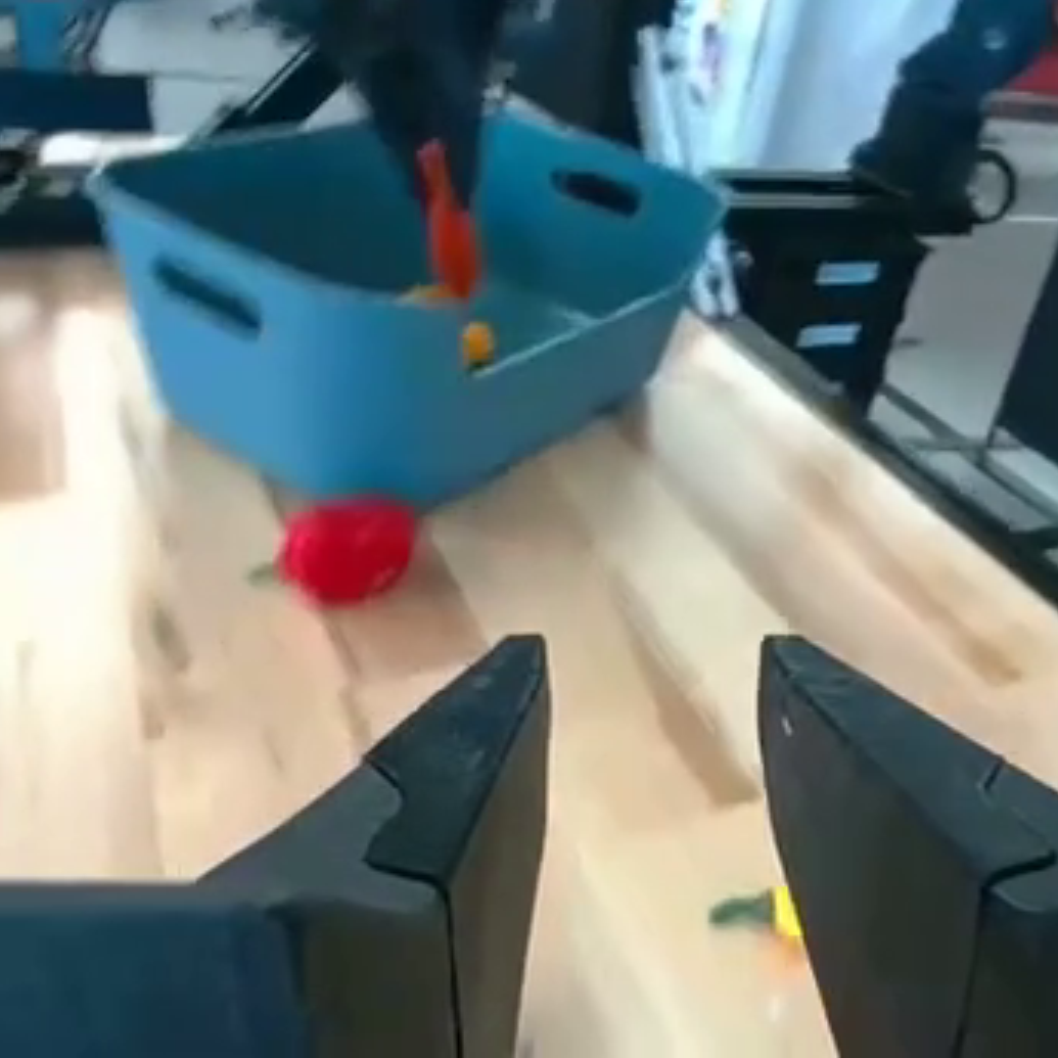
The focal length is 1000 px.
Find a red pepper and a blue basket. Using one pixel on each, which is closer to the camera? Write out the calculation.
Red pepper: at (354, 538), depth ≈ 26.9 cm
Blue basket: at (265, 225), depth ≈ 36.8 cm
Comparison: 26.9 < 36.8
Closer: red pepper
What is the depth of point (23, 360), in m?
0.360
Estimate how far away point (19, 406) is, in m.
0.334
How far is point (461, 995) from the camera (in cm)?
6.2
